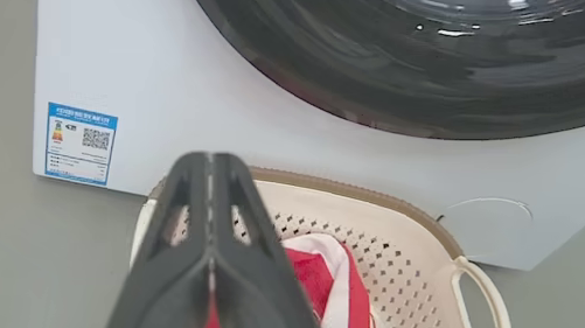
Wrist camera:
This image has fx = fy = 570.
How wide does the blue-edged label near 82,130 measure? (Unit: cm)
7.0

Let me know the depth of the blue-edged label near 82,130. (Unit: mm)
579

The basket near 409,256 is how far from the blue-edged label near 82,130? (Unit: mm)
345

